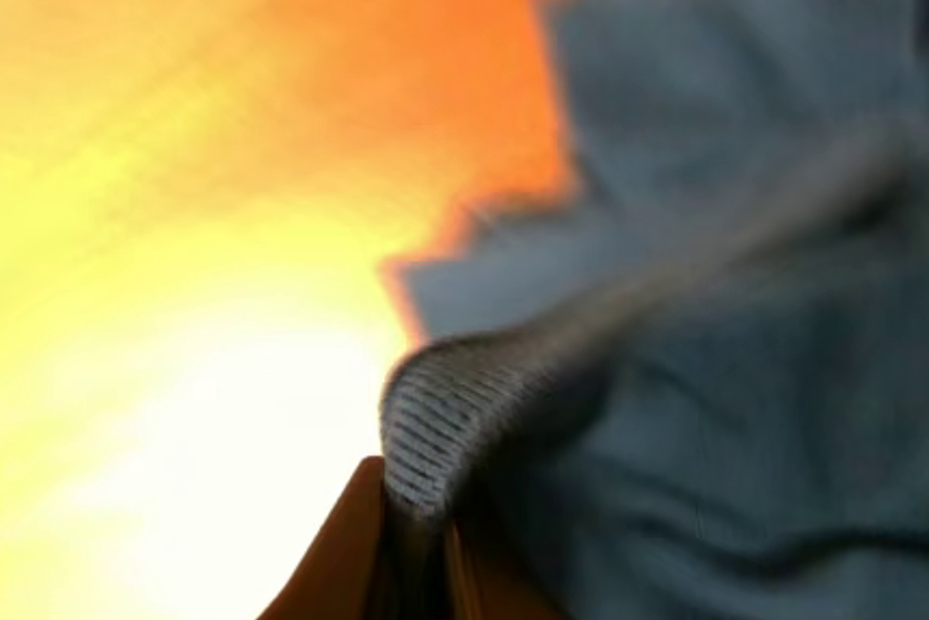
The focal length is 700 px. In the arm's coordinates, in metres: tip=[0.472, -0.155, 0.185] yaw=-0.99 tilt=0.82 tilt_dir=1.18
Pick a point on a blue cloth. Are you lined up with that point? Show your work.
Blue cloth: at (835, 465)
Spot straight below the gripper: (691, 428)
Error right in the image: about 0.045 m
Error up in the image: about -0.012 m
Image right, in the arm's axes = (cos(yaw), sin(yaw)) = (cos(-0.99), sin(-0.99)) = (0.549, -0.836)
Image up, in the arm's axes = (-sin(yaw), cos(yaw)) = (0.836, 0.549)
Move = error right * image right + error up * image up = 0.045 * (0.549, -0.836) + (-0.012) * (0.836, 0.549) = (0.015, -0.044) m
New position = tip + move = (0.472, -0.155) + (0.015, -0.044) = (0.487, -0.199) m
Length of the move = sqrt(0.015^2 + (-0.044)^2) = 0.046 m
Lined up (within 0.02 m)? 0.046 >= 0.02, so no
